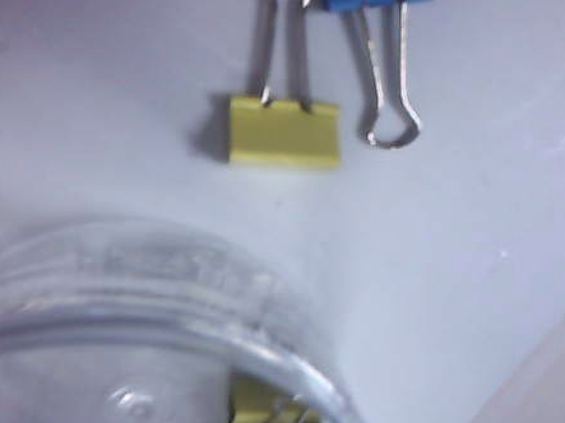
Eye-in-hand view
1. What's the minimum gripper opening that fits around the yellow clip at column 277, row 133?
0.016 meters
